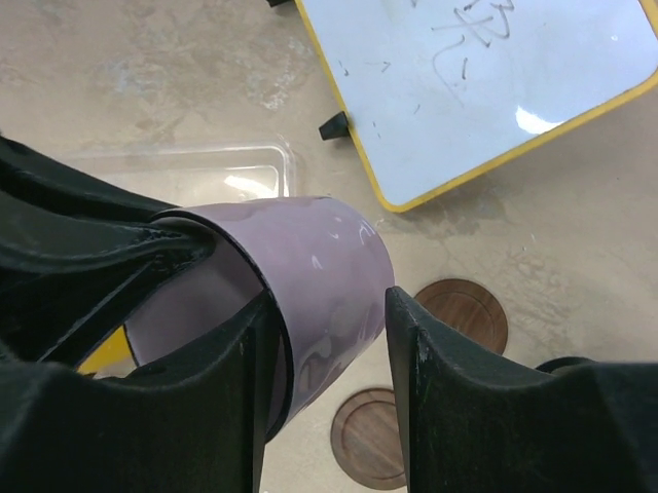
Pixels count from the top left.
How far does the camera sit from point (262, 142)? 39 centimeters
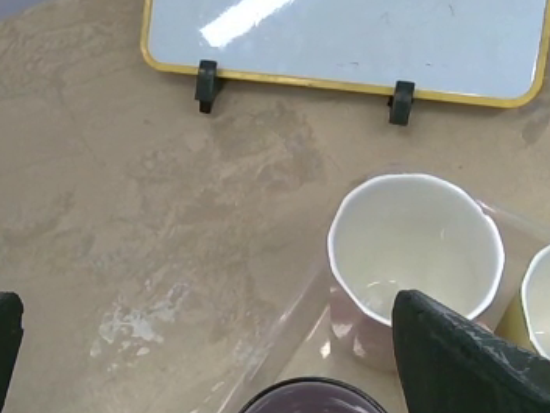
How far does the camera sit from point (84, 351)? 39 centimeters
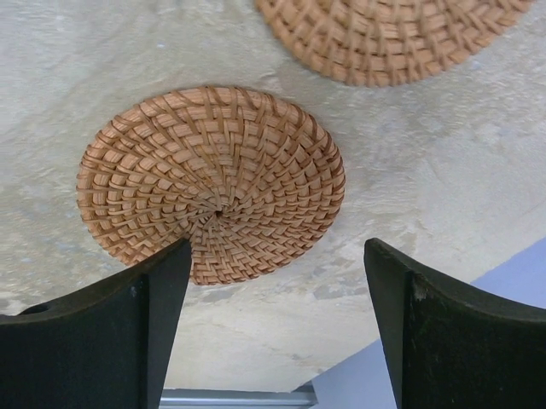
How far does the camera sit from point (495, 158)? 16 centimeters
